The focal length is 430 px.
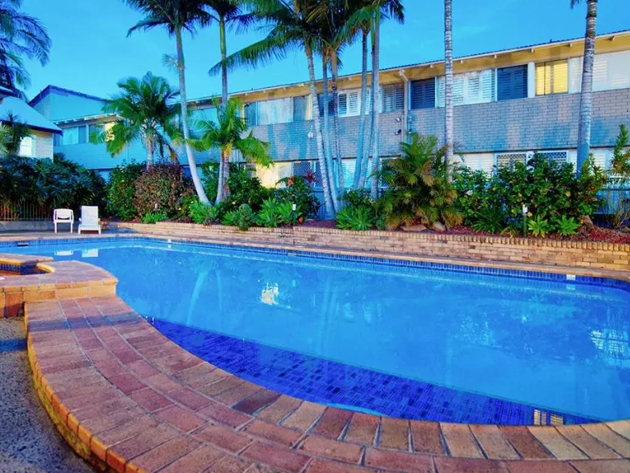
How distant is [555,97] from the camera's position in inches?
511

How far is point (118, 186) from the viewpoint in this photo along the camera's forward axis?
17.9 metres

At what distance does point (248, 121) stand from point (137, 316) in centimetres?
1598

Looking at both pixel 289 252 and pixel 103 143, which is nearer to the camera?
pixel 289 252

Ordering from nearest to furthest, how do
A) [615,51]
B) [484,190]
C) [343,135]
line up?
1. [484,190]
2. [615,51]
3. [343,135]

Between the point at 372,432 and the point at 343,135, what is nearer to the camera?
the point at 372,432

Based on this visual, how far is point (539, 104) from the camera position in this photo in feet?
43.3

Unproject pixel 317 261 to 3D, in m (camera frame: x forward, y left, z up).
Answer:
(10.28, -0.06, -0.60)

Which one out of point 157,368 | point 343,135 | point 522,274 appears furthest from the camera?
point 343,135

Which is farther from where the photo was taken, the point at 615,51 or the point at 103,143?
the point at 103,143

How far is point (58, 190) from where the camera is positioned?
1657 cm

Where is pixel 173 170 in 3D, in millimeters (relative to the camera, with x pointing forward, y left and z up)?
(16891, 5582, 2623)

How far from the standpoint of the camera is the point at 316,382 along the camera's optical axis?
3.67 meters

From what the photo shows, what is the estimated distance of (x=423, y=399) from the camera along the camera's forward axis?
339 cm

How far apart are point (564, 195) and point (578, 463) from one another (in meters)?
8.46

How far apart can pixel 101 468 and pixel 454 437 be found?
165 cm

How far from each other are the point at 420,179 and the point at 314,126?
15.5ft

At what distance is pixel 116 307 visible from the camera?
422 centimetres

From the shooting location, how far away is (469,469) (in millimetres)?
1843

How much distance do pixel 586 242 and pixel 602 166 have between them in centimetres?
569

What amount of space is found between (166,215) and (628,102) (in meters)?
15.4

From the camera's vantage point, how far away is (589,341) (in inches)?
193

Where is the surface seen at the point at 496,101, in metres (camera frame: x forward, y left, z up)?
(13.91, -5.85, 4.37)
